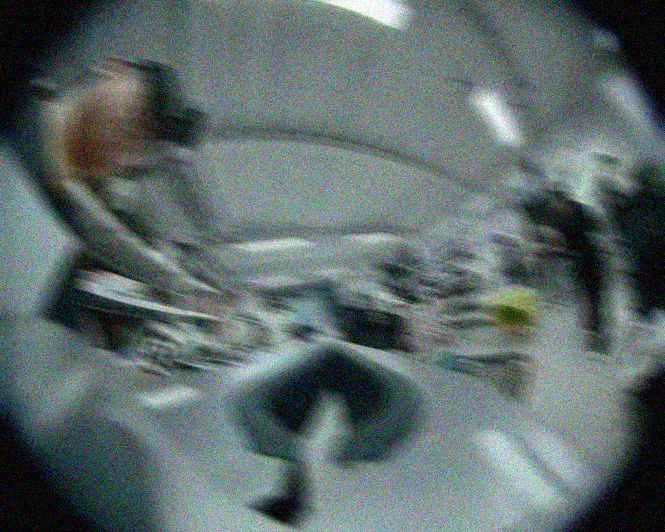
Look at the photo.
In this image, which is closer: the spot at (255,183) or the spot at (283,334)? The spot at (255,183)
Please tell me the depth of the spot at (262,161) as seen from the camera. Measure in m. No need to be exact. 1.5 metres
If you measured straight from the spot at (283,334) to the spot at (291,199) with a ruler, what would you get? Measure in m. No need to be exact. 2.2 metres
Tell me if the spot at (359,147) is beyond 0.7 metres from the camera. Yes
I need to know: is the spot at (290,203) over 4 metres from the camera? No
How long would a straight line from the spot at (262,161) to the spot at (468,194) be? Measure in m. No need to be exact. 4.0 metres
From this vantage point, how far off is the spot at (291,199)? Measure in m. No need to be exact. 2.3 metres
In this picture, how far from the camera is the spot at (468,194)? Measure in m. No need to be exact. 2.6 metres
